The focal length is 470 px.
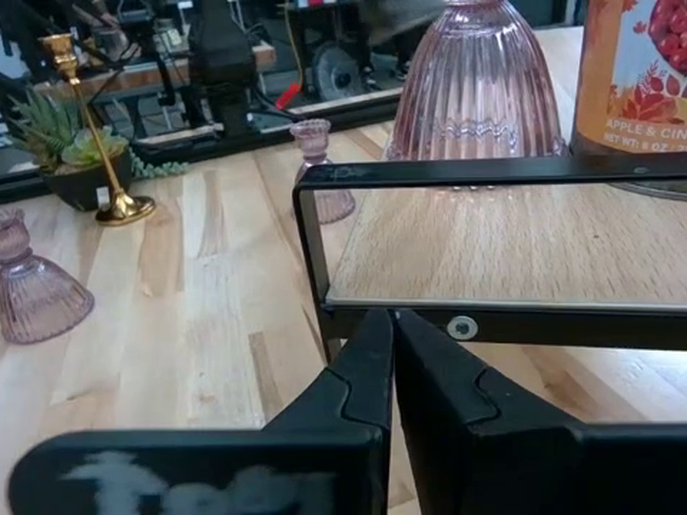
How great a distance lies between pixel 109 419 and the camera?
28.6cm

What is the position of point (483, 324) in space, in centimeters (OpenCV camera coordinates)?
(3.4, 1.6, 11.0)

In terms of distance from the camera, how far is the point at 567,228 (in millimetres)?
131

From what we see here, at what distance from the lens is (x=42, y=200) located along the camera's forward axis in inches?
24.80

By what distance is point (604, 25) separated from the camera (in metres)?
0.14

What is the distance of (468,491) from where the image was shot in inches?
2.41

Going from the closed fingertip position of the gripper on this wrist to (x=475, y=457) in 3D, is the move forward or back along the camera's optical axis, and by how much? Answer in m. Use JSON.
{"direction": "back", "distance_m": 0.051}

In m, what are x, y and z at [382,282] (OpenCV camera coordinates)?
(0.010, 0.007, 0.122)

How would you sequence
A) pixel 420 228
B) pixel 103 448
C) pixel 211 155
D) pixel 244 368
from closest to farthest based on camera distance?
pixel 103 448 → pixel 420 228 → pixel 244 368 → pixel 211 155

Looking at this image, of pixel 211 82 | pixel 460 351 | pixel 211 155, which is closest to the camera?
pixel 460 351

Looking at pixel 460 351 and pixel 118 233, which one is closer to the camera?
pixel 460 351

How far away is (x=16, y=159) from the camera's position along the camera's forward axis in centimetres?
66.6

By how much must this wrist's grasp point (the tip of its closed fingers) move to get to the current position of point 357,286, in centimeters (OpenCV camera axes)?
(-1.0, -1.1, 1.3)

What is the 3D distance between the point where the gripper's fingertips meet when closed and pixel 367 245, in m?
0.04

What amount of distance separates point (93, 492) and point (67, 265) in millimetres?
497

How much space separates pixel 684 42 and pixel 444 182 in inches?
3.38

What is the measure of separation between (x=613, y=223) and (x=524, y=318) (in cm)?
4.8

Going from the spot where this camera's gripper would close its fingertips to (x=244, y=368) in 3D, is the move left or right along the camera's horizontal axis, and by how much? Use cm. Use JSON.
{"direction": "left", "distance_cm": 7.9}

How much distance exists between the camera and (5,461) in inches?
10.64

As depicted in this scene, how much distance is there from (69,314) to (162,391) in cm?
13.2

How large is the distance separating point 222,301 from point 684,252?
32.3 cm

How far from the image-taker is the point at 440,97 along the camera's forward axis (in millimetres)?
161

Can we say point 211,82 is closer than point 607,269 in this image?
No

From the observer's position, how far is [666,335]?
10.1 cm

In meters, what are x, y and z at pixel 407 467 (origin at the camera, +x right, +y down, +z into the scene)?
(0.032, 0.106, 0.234)

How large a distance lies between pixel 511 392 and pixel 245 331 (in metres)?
0.29

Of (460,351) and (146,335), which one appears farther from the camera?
(146,335)
